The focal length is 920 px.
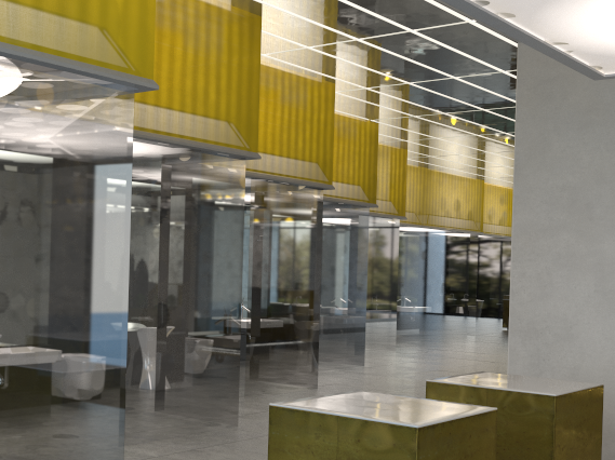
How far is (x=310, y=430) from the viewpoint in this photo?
762cm

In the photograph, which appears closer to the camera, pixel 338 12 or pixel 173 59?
pixel 173 59

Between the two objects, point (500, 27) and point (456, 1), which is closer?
point (456, 1)

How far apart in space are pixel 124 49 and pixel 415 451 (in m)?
4.04

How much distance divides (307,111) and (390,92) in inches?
98.9

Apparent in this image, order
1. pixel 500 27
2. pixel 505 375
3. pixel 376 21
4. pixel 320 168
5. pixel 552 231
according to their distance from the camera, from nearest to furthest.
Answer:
pixel 500 27 < pixel 505 375 < pixel 552 231 < pixel 376 21 < pixel 320 168

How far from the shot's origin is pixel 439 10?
1362 cm

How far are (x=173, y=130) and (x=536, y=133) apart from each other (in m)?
4.72

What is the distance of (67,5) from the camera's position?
7.34m

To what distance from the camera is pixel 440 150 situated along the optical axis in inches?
1135

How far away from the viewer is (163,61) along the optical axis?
38.6 feet

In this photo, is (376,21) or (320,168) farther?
(320,168)

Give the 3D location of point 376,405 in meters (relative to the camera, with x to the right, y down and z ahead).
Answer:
(0.55, 1.48, 8.13)

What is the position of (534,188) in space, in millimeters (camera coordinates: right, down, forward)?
(2821, -523, 13135)

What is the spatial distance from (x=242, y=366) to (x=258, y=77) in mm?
9670

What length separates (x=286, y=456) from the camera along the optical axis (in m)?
7.72

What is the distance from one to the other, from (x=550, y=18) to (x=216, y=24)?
6203mm

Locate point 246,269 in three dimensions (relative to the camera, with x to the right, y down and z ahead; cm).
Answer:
(-148, 96, 2287)

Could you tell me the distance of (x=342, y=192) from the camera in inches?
871

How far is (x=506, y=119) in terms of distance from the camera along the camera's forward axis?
23131 millimetres

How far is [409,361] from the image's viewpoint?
83.2ft

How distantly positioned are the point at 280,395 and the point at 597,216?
6.58 m

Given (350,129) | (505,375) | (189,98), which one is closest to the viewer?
(505,375)
